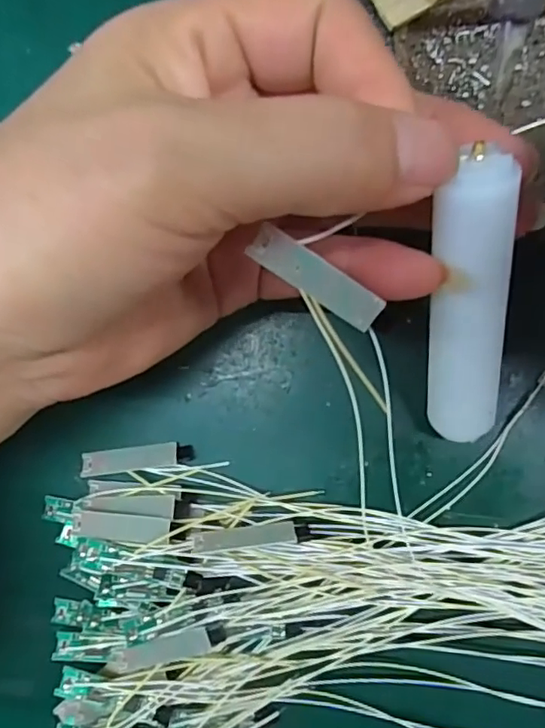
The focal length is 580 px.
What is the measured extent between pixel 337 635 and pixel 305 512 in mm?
41

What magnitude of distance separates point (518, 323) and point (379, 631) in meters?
0.108

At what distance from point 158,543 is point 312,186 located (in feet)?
0.402

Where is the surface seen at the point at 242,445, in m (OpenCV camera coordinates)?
(-0.010, 0.027, 0.195)

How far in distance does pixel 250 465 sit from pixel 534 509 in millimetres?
94

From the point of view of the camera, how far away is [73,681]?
18.2cm

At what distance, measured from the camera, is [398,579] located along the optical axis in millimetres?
178

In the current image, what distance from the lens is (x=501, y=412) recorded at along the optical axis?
18.8cm

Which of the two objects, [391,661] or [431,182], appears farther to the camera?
[391,661]

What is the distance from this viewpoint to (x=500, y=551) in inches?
7.21

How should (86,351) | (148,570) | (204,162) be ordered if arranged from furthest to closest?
(148,570) → (86,351) → (204,162)

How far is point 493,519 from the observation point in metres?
0.189

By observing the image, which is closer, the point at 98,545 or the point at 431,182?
the point at 431,182

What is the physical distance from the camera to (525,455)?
0.615 ft

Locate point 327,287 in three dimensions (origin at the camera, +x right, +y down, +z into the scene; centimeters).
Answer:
(1.2, -1.7, 12.6)

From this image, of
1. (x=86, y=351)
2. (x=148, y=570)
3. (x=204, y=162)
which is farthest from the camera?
(x=148, y=570)

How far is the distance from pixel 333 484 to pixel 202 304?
8.0 centimetres

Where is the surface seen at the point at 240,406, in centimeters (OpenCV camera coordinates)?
(-1.1, 1.4, 19.4)

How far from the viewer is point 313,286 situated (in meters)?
0.126

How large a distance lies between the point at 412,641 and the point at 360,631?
16 millimetres

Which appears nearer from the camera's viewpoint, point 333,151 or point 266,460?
point 333,151

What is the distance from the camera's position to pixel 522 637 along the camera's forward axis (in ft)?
0.593

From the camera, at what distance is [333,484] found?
0.636ft
